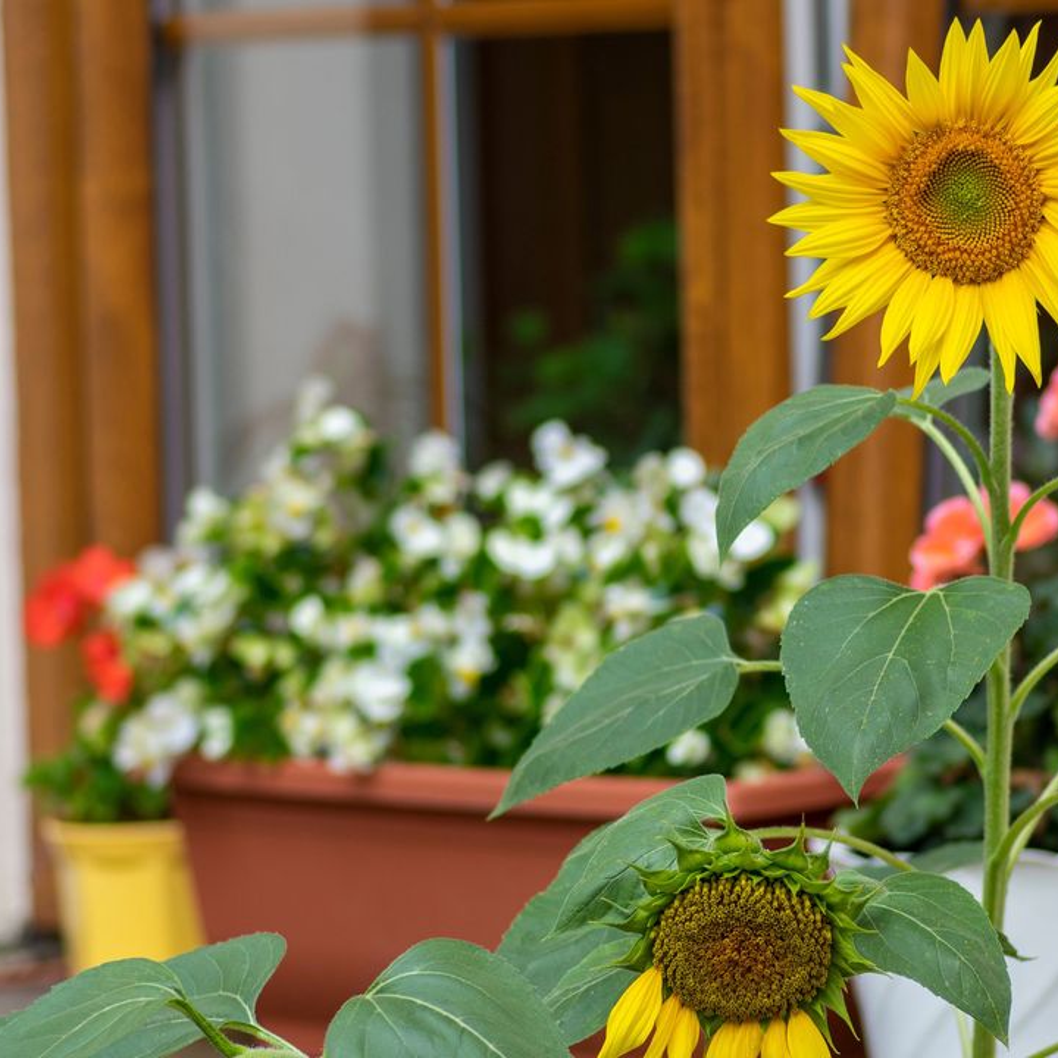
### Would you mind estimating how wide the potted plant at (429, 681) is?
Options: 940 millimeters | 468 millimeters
468 millimeters

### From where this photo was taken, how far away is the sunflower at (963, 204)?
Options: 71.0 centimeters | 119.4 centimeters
119.4 centimeters

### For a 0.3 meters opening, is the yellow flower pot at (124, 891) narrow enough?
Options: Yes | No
Yes

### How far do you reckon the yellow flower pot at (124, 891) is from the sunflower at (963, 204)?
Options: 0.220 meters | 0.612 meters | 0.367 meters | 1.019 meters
1.019 meters

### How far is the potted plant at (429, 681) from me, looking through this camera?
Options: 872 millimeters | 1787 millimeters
1787 millimeters

